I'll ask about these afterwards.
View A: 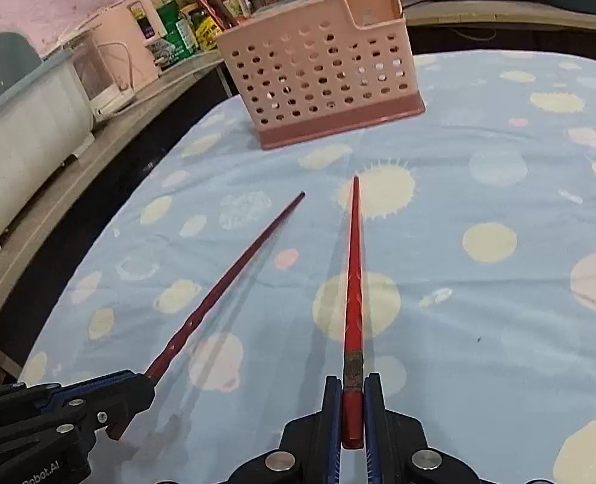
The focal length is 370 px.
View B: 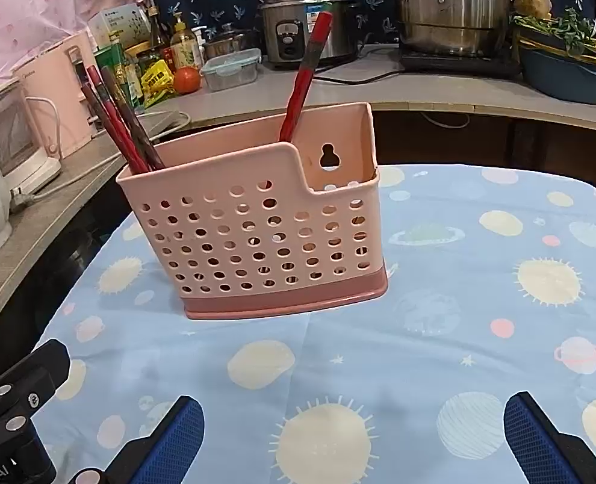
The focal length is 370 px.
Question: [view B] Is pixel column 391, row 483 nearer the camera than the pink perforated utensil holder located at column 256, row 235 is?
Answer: yep

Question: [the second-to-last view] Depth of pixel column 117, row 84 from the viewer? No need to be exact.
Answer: 74cm

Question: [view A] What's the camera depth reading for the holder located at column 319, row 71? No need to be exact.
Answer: 35cm

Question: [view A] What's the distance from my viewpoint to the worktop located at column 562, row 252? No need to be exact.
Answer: 19cm

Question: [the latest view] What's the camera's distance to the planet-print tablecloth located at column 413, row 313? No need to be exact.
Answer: 28cm

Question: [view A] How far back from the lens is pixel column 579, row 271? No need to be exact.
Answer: 17cm

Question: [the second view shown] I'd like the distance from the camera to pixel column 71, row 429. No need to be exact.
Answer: 26cm

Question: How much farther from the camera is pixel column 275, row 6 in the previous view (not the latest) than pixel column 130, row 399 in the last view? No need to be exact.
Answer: 65cm

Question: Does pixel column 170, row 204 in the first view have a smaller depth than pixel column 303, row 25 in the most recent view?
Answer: yep

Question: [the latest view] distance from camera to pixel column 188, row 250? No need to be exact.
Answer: 29cm

